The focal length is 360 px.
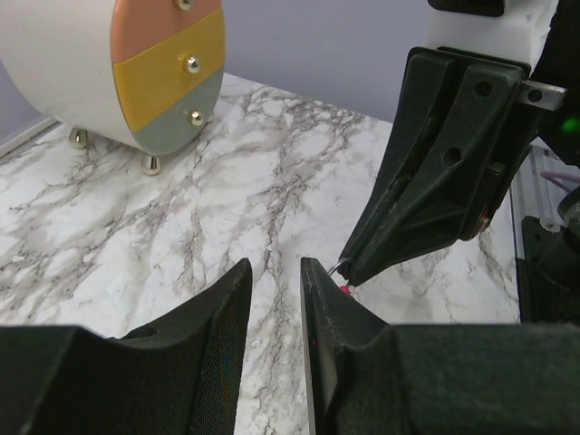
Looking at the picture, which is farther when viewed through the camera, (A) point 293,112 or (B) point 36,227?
(A) point 293,112

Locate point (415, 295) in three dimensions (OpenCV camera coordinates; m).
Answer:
(0.146, 0.088, 0.423)

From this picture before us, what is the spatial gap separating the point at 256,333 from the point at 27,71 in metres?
0.39

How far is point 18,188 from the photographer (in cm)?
45.9

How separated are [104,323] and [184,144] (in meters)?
0.28

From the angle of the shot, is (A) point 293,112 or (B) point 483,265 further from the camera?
(A) point 293,112

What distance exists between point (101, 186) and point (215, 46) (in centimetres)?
25.3

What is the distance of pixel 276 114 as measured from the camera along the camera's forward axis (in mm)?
646

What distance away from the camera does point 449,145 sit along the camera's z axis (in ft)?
0.57

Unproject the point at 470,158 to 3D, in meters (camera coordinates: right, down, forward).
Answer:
(0.094, -0.034, 0.187)

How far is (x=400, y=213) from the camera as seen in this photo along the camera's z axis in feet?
0.59

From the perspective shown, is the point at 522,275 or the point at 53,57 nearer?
the point at 53,57

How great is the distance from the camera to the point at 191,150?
550 millimetres

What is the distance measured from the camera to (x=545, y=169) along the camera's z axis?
62.6cm

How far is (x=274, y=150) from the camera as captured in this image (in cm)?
57.5

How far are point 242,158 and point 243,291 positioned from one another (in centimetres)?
45.7

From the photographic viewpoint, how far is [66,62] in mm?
373
